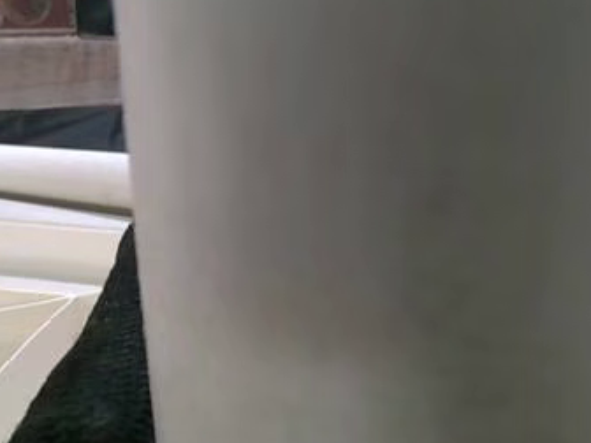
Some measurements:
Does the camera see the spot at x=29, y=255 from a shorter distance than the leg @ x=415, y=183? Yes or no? No
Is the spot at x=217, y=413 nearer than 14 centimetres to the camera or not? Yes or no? Yes
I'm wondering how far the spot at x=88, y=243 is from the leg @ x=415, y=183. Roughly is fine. About 37 centimetres apart.
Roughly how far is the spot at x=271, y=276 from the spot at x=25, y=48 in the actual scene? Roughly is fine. Best guess: 123 centimetres.
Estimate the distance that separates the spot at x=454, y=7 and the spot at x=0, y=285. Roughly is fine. Best guess: 37 centimetres.
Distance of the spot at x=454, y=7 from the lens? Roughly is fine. Maybe 5 centimetres.
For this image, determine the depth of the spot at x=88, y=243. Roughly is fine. Depth: 39 centimetres.
